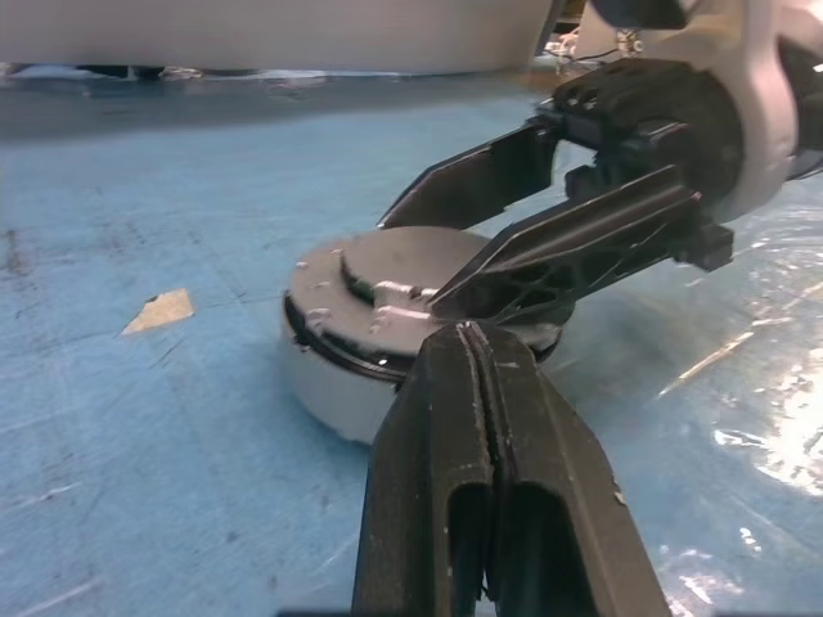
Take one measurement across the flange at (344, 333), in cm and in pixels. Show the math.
Real span ≈ 7.1 cm
Edge pixels: (302, 404), (411, 226)
Span in pixels = √((411 − 302)² + (404 − 226)²) = 209 px
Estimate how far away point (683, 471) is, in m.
0.17
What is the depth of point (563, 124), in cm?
17.0
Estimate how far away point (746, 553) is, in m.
0.14
